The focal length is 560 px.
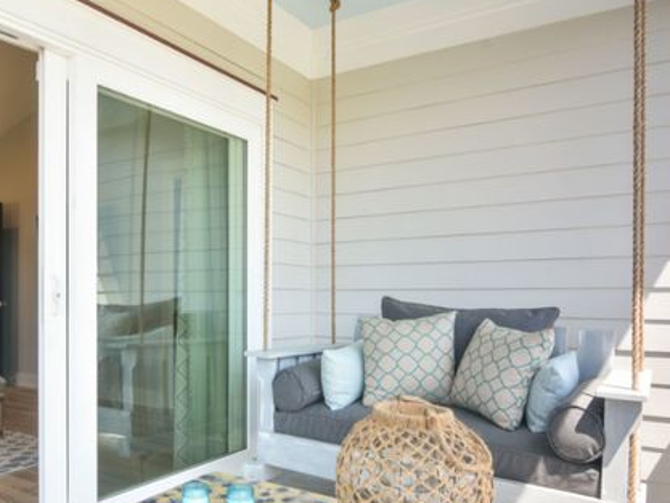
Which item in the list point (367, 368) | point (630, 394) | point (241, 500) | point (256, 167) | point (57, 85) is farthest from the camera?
point (256, 167)

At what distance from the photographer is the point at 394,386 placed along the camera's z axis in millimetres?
2549

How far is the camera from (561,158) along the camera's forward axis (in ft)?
10.1

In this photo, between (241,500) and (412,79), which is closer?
(241,500)

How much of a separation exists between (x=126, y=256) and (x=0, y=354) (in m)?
4.46

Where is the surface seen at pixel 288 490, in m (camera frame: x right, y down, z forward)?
(-0.14, 0.72, 1.63)

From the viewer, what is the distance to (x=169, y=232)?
2.79 metres

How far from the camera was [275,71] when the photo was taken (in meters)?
3.56

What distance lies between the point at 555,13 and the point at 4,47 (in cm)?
411

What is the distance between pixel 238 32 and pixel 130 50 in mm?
889

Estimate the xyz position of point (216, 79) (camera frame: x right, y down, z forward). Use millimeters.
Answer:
(-644, -904, 3044)

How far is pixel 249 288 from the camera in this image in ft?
10.6

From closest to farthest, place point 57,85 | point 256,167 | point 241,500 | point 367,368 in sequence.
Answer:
point 241,500, point 57,85, point 367,368, point 256,167

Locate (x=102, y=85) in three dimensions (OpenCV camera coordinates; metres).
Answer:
(-1.00, -0.70, 2.40)

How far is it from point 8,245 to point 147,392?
4421 mm

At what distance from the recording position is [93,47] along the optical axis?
7.73 ft

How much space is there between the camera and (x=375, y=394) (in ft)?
8.36

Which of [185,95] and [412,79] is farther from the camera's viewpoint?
[412,79]

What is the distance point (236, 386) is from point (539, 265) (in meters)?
1.77

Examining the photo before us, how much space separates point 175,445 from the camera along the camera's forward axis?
2736 millimetres

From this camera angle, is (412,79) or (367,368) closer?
(367,368)

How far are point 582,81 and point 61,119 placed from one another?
252 centimetres

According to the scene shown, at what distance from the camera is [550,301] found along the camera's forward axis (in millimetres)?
3023
